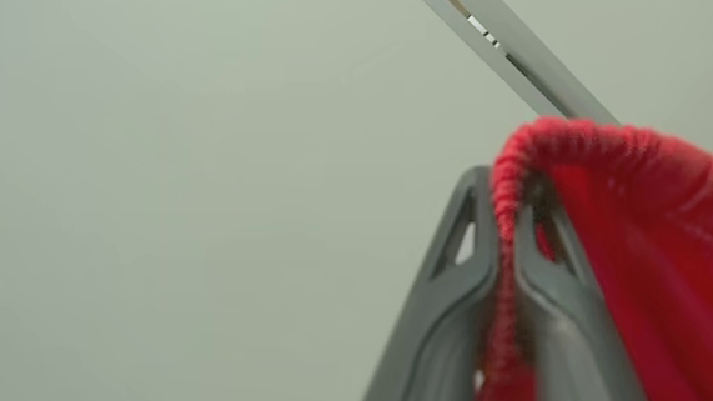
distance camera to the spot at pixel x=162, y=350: 50.6 cm
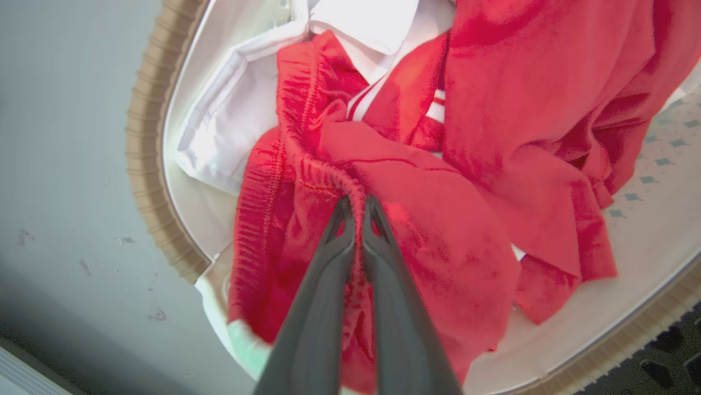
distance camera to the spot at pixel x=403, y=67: 13.8 cm
